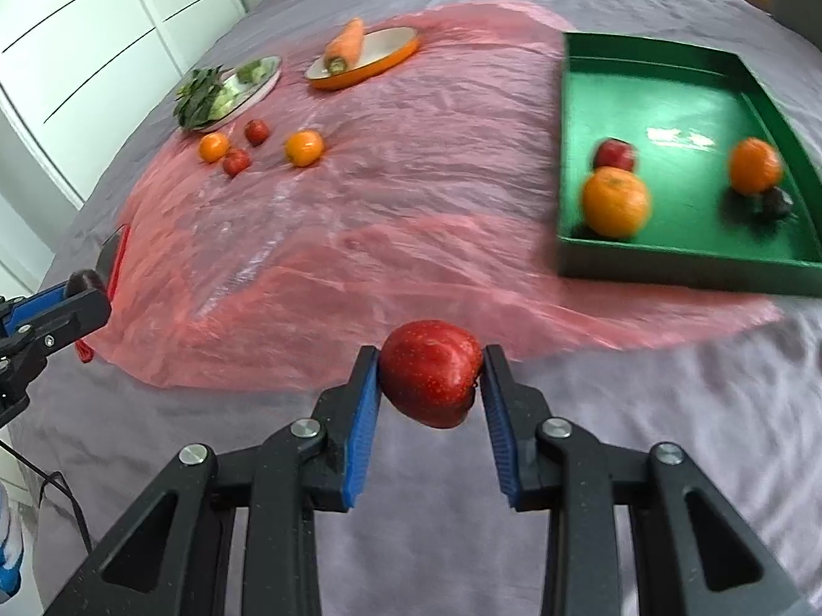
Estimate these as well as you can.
1. If I put my fingers on the left side of the orange at pixel (614,196), from the camera's view, are they between the orange at pixel (614,196) and the dark fruit at pixel (236,162)?
yes
2. Pulled directly away from the camera, would the red fruit at pixel (428,360) lead the way ahead of the dark fruit at pixel (236,162)?
no
3. Which side edge of the image, left or right, would the green tray at pixel (682,104) reach first if pushed sideways along the shortest route out?
right
4. For which would a laser rangefinder at the camera measure a longer light flight time: the dark fruit at pixel (236,162) or the red fruit at pixel (428,360)?
the dark fruit
5. If a tape measure were stretched from the dark fruit at pixel (236,162) to the orange at pixel (614,196), which way would it unroll in the image, left or right?
right
